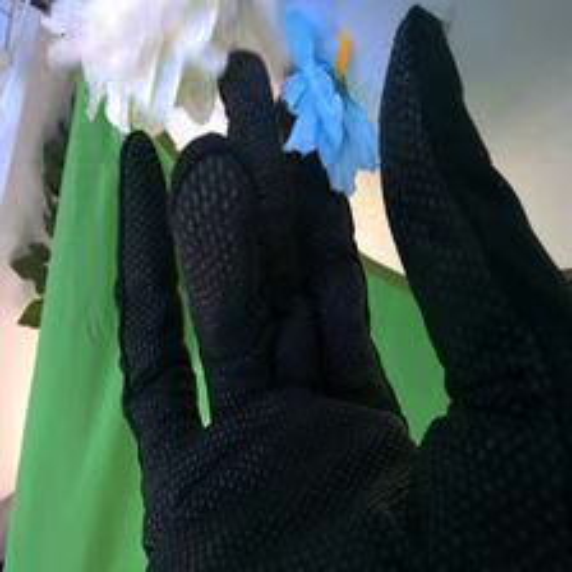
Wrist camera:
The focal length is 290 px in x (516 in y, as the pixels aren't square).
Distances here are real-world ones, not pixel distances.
| d(the spot at (519, 108), the spot at (131, 550)) | 31 inches |
| the spot at (131, 550) distance from lens | 25 inches |
| depth reading for the spot at (62, 312) | 28 inches |
| the spot at (103, 289) depth estimate | 28 inches |
| measured distance the spot at (103, 289) to the spot at (62, 312) | 5 inches |
| the spot at (519, 108) depth | 5 inches |
| camera depth of the spot at (75, 282) | 28 inches |
